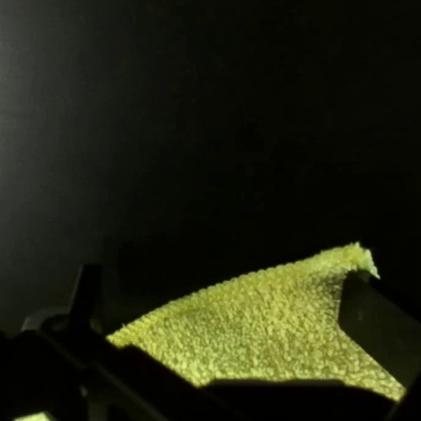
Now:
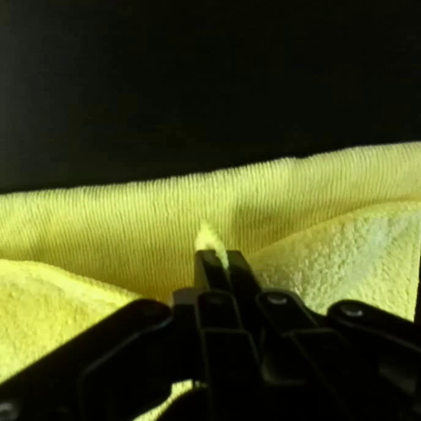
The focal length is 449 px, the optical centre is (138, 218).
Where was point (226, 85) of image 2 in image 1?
[256, 260]
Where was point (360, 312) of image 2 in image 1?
on the gripper
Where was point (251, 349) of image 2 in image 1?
on the gripper
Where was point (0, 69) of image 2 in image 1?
out of view
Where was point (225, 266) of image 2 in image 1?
on the gripper
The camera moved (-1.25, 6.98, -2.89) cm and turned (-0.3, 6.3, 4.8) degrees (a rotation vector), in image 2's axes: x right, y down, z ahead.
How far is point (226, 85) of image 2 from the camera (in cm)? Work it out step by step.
Same point in image 1: (256, 260)
Lens distortion: small
Corrected for the turn = (256, 260) rotated by (0.3, -6.3, -4.8) degrees = (207, 249)
Shift in y = 249 − 85 = 164 px
Pixels from centre = 249 − 218 = 31 px
Depth = (focal length × move down − pixels from centre × move ahead) ÷ shift = (449 × 6.98 − 31 × (-2.89)) ÷ 164 = (3134.02 − (-89.59)) ÷ 164 = 3223.61 ÷ 164 = 19.7 cm
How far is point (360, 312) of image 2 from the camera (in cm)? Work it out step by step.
Same point in image 1: it moves with the camera, so can't triangulate
Estimated depth ≈ 11.9 cm
